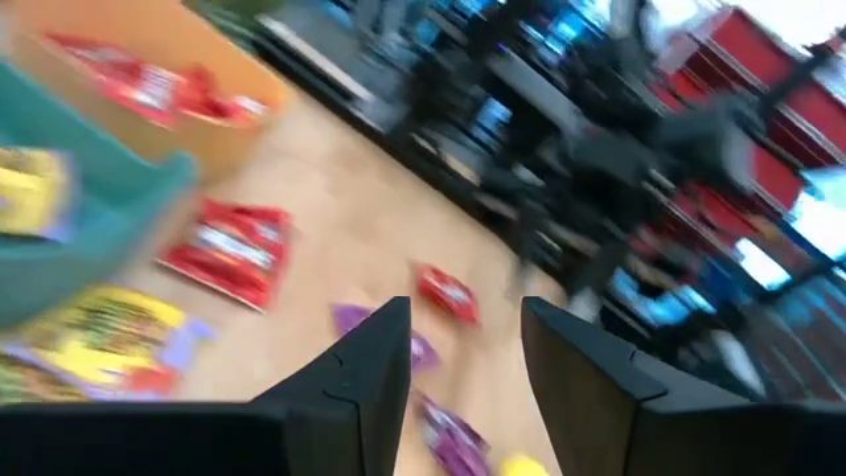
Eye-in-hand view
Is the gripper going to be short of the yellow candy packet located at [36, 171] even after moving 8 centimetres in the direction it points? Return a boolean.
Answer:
true
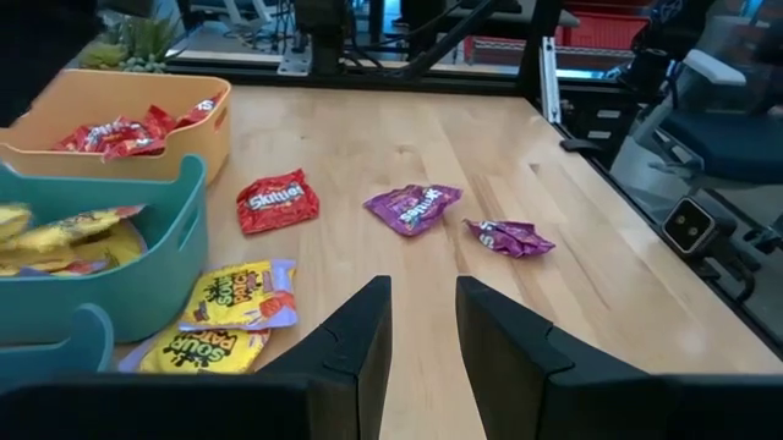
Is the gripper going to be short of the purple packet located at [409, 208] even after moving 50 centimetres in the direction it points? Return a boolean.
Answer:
false
